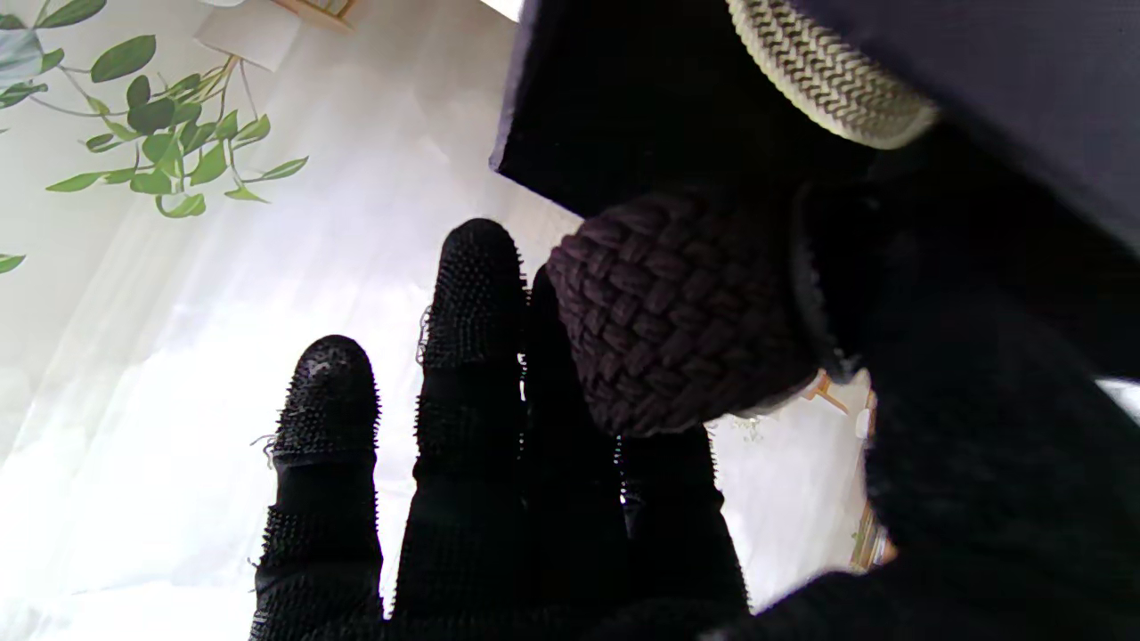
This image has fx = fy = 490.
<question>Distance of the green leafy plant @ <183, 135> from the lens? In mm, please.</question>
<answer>401</answer>
